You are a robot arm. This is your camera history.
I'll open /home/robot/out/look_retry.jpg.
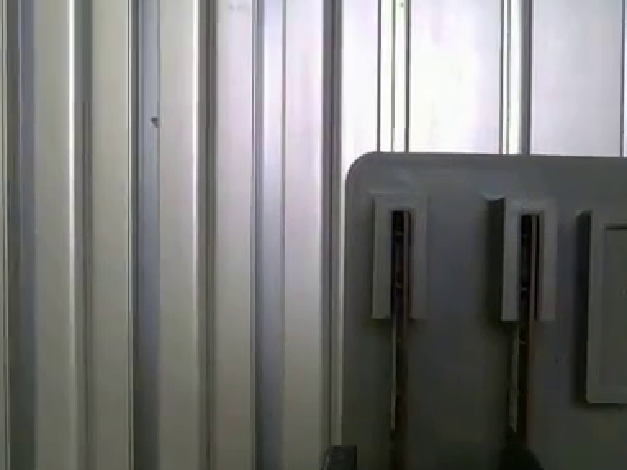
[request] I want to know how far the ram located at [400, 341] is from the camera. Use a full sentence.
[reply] The distance between the lens and the ram located at [400, 341] is 195 millimeters.
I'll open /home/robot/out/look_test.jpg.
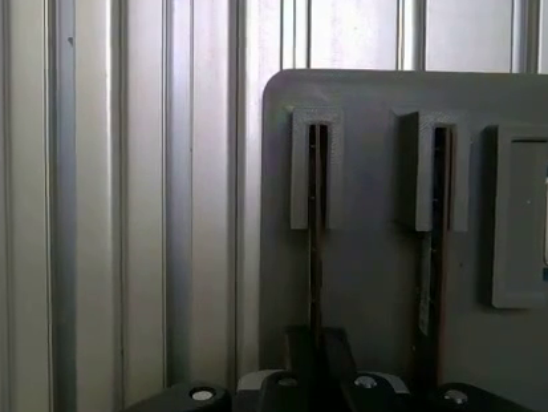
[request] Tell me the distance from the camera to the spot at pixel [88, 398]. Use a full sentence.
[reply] Looking through the camera, the spot at pixel [88, 398] is about 184 millimeters away.
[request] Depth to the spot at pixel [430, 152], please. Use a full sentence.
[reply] The spot at pixel [430, 152] is at a depth of 152 millimeters.
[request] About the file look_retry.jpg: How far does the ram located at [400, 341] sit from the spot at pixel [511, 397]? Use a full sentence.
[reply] The segment joining the spot at pixel [511, 397] and the ram located at [400, 341] has a length of 39 millimeters.
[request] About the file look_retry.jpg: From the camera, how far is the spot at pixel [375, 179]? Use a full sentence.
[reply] Along the camera's viewing axis, the spot at pixel [375, 179] is 200 millimeters out.
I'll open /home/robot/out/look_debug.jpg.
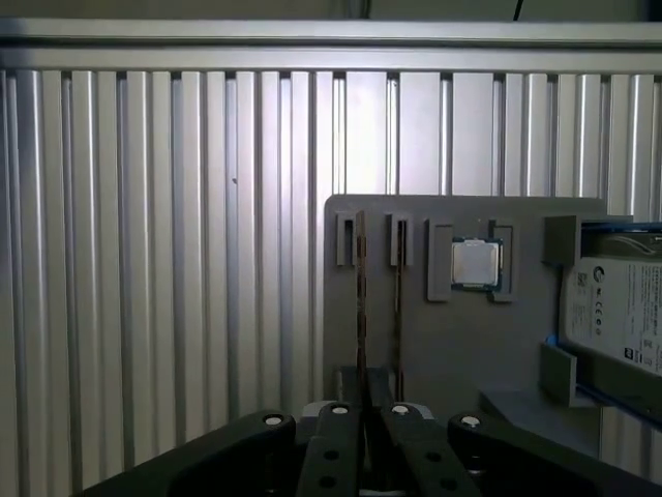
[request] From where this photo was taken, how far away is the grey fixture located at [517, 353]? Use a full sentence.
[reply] The camera is separated from the grey fixture located at [517, 353] by 296 millimeters.
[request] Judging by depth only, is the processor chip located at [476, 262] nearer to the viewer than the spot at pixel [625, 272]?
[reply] nope
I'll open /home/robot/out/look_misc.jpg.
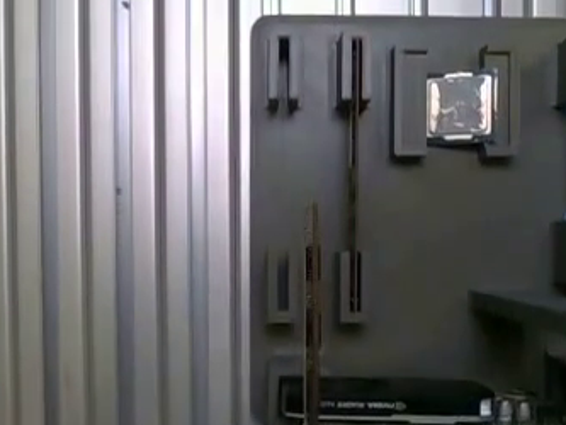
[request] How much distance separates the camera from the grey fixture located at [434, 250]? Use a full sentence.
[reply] The camera depth at the grey fixture located at [434, 250] is 352 millimeters.
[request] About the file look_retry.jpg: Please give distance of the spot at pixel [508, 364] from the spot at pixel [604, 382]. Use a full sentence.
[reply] The actual distance between the spot at pixel [508, 364] and the spot at pixel [604, 382] is close to 29 millimeters.
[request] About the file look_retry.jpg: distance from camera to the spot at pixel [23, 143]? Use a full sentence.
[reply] The camera depth at the spot at pixel [23, 143] is 219 millimeters.
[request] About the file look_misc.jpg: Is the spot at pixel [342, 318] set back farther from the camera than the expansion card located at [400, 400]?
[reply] yep
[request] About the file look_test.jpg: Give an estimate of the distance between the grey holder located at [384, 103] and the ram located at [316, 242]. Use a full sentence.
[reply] Going straight from the grey holder located at [384, 103] to the ram located at [316, 242] covers 49 millimeters.
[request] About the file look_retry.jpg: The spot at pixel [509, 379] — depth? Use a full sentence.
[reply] From where the picture was taken, the spot at pixel [509, 379] is about 193 millimeters away.
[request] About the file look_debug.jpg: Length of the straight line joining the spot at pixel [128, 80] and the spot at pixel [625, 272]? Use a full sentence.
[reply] The Euclidean distance from the spot at pixel [128, 80] to the spot at pixel [625, 272] measures 346 millimeters.
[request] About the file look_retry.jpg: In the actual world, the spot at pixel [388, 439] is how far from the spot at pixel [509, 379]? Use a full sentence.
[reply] The estimated distance from the spot at pixel [509, 379] to the spot at pixel [388, 439] is 42 millimeters.
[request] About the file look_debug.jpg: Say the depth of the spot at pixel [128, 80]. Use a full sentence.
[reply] Measured from the camera, the spot at pixel [128, 80] is 292 millimeters away.
